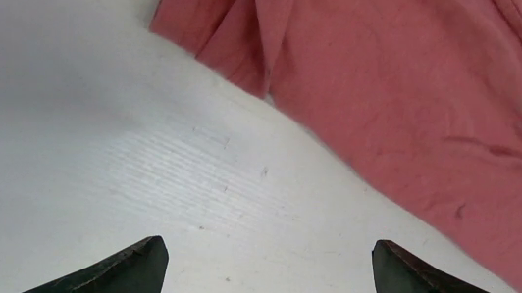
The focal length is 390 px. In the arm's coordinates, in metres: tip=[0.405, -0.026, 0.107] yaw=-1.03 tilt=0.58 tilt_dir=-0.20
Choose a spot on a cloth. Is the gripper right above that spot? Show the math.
Cloth: at (448, 78)
Spot straight below the gripper: (209, 169)
Gap right in the image: about 0.158 m
Gap up in the image: about 0.042 m
Image right, in the arm's axes = (cos(yaw), sin(yaw)) = (cos(-1.03), sin(-1.03)) = (0.515, -0.857)
Image up, in the arm's axes = (-sin(yaw), cos(yaw)) = (0.857, 0.515)
Move = gap right * image right + gap up * image up = 0.158 * (0.515, -0.857) + 0.042 * (0.857, 0.515) = (0.117, -0.114) m
Target = tip + move = (0.405, -0.026) + (0.117, -0.114) = (0.522, -0.140) m
Length of the move = sqrt(0.117^2 + (-0.114)^2) = 0.163 m
Lined up (within 0.02 m)? 0.163 >= 0.02, so no
